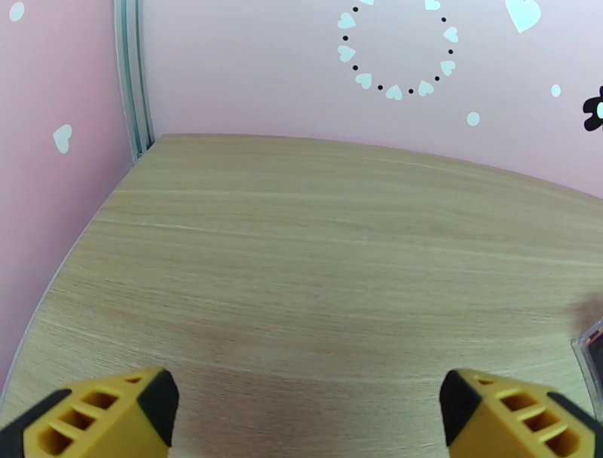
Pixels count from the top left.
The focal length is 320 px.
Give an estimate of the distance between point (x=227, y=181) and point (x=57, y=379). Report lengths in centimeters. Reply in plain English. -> The estimated distance from point (x=57, y=379) to point (x=227, y=181) is 26.8 cm.
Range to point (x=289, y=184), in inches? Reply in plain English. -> Point (x=289, y=184) sits 13.6 in from the camera.
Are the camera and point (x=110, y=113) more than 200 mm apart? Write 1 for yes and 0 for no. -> 1
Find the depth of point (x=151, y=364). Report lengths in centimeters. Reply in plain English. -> Along the camera's viewing axis, point (x=151, y=364) is 18.3 cm out.
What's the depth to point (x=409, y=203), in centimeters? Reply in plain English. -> The estimated depth of point (x=409, y=203) from the camera is 33.3 cm.
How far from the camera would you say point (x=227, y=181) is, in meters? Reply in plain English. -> The distance from the camera to point (x=227, y=181) is 0.343 m.
